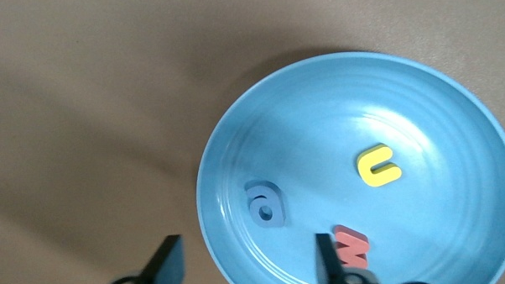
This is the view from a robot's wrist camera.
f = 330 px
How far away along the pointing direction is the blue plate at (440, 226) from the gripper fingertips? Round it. Approx. 5 centimetres.
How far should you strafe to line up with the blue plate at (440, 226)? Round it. 12 centimetres right.
